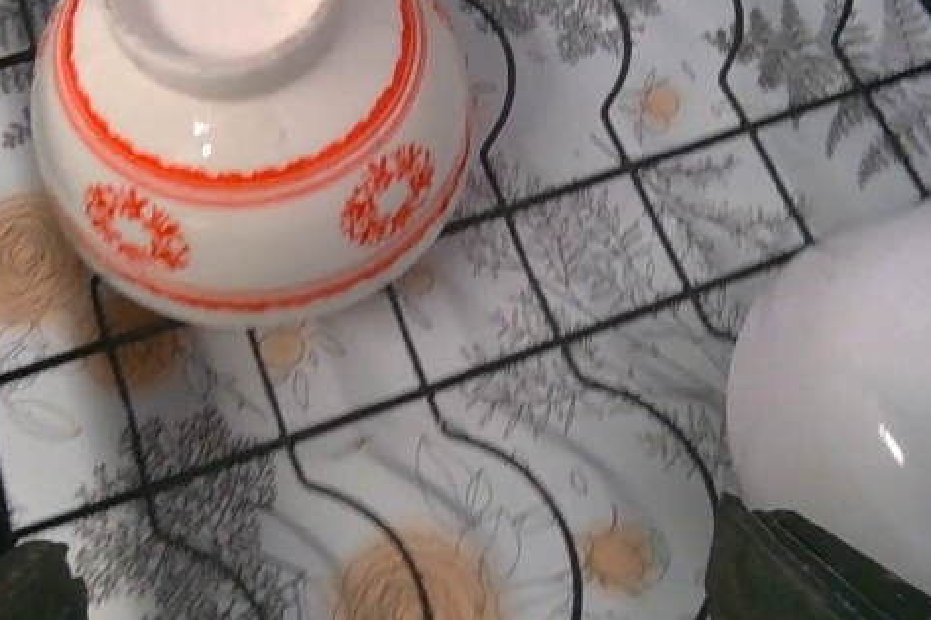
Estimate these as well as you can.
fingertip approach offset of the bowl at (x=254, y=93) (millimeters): 98
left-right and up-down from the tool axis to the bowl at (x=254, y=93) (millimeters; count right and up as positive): -29, +34
